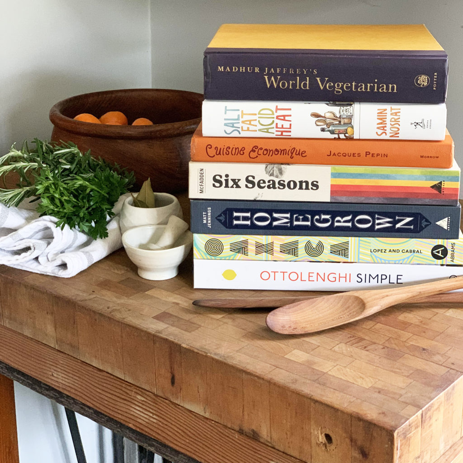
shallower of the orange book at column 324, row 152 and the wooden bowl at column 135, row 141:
orange book
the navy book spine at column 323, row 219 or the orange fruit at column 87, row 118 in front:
navy book spine
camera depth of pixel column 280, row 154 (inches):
36
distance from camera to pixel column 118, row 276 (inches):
39
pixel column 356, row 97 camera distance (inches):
35
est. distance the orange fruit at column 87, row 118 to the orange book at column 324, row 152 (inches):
15
